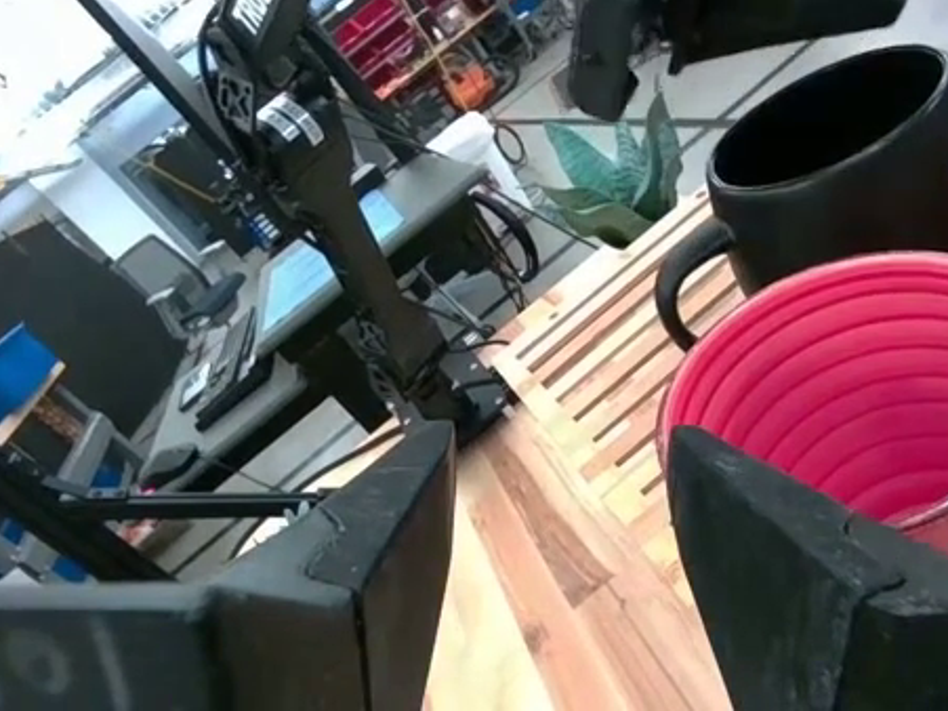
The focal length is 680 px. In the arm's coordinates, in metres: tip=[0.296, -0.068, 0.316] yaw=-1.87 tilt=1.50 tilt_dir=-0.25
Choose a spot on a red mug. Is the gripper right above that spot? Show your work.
Red mug: pixel (871, 409)
Spot straight below the gripper: below the image
Offset right in the image ≈ 0.057 m
Offset up in the image ≈ 0.071 m
Image right, in the arm's axes = (cos(yaw), sin(yaw)) = (cos(-1.87), sin(-1.87)) = (-0.295, -0.956)
Image up, in the arm's axes = (-sin(yaw), cos(yaw)) = (0.956, -0.295)
Move = offset right × image right + offset up × image up = 0.057 × (-0.295, -0.956) + 0.071 × (0.956, -0.295) = (0.051, -0.075) m
Target = tip + move = (0.296, -0.068) + (0.051, -0.075) = (0.347, -0.143) m
Length of the move = √(0.051² + (-0.075)²) = 0.091 m
Lined up (within 0.02 m)? 0.091 ≥ 0.02, so no
